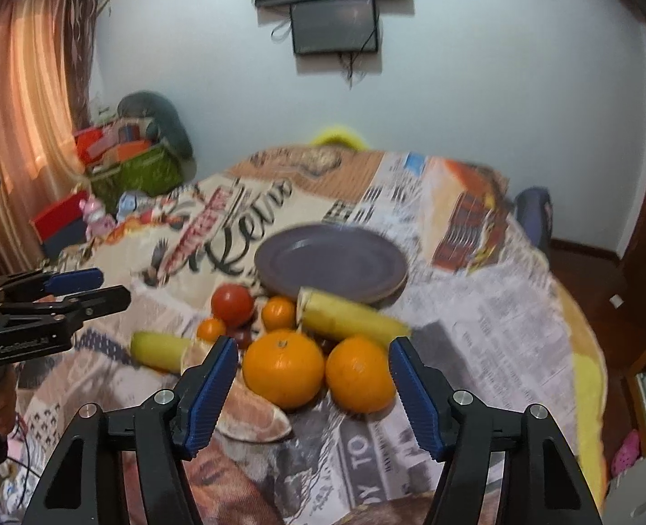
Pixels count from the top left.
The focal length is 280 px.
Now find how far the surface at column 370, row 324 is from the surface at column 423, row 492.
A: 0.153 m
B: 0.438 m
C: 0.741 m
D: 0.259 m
A

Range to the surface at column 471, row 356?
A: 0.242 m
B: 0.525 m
A

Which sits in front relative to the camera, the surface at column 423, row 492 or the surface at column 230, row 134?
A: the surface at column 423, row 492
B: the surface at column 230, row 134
A

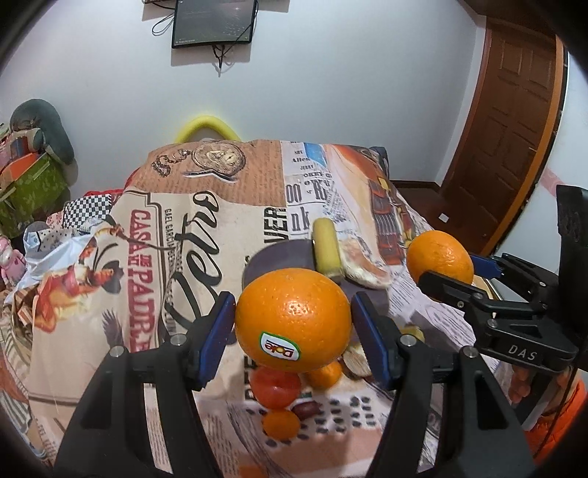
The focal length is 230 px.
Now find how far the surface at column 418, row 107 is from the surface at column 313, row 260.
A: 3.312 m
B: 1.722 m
B

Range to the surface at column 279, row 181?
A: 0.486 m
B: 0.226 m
A

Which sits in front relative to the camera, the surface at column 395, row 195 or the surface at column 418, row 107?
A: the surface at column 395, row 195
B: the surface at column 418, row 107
A

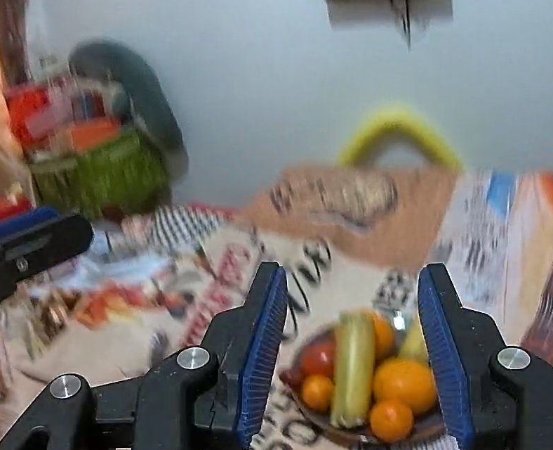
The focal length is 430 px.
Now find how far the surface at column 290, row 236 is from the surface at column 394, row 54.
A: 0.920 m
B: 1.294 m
A

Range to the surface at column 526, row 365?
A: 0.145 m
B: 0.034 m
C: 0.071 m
C

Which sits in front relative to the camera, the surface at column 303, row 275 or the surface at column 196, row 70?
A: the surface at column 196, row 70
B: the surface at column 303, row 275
B

